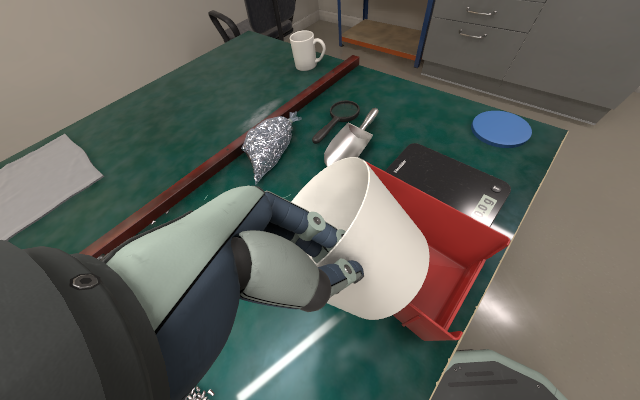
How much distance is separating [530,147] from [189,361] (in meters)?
0.706

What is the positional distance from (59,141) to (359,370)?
106.7cm

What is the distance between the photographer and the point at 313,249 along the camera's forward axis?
0.499 feet

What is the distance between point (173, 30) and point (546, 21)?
2576 millimetres

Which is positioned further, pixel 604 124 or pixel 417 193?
pixel 604 124

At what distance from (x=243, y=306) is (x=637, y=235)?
70.04 inches

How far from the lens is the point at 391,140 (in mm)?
583

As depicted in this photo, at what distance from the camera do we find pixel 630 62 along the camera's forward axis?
3.919ft

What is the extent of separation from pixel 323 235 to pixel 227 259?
0.074 m

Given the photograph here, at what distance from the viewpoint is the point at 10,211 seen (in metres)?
0.591

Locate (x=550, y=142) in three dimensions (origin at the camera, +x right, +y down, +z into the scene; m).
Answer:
(0.521, -0.130, 0.524)

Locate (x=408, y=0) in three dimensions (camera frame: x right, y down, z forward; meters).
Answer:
(0.823, -1.854, 2.156)

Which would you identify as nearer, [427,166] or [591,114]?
[427,166]

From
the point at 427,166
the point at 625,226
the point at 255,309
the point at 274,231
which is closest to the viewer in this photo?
the point at 274,231

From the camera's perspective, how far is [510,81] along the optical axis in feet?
5.183

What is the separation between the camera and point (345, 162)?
0.691 ft

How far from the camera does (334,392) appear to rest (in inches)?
12.86

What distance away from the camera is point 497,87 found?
1.708 meters

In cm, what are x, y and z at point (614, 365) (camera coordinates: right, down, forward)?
(109.2, 61.4, 86.0)

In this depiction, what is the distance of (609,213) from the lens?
117.1cm

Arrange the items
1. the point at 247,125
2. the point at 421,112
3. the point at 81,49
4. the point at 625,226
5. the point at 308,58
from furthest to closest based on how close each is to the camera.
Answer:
the point at 81,49
the point at 625,226
the point at 308,58
the point at 247,125
the point at 421,112

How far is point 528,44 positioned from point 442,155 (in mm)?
1570

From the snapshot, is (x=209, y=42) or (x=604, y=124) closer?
(x=604, y=124)
